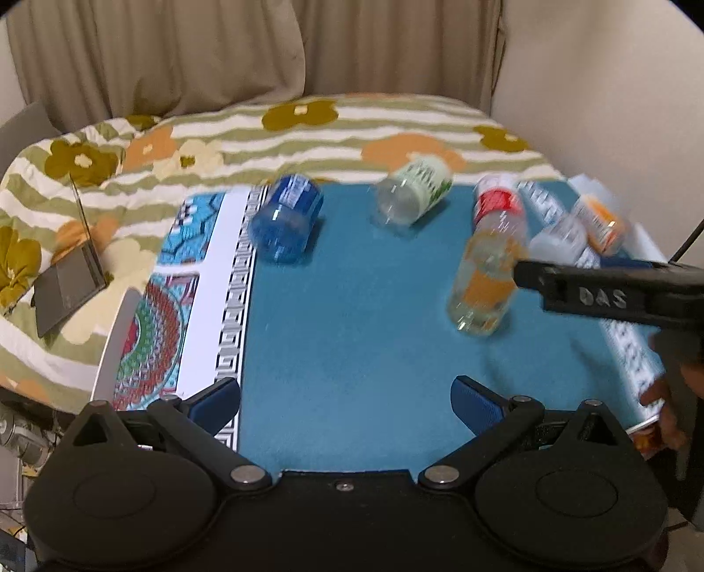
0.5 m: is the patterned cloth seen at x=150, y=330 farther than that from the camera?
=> No.
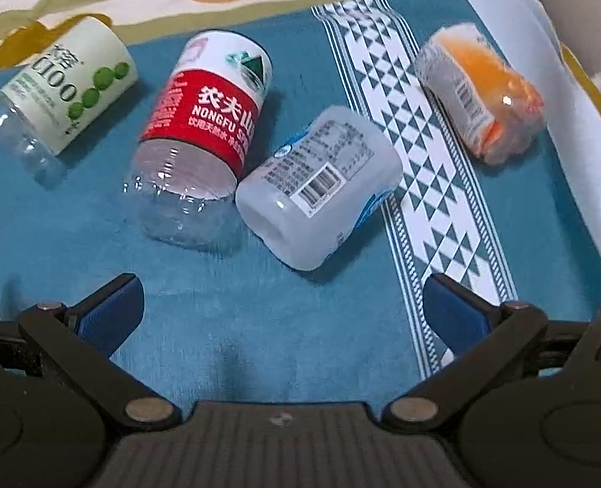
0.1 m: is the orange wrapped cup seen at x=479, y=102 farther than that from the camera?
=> Yes.
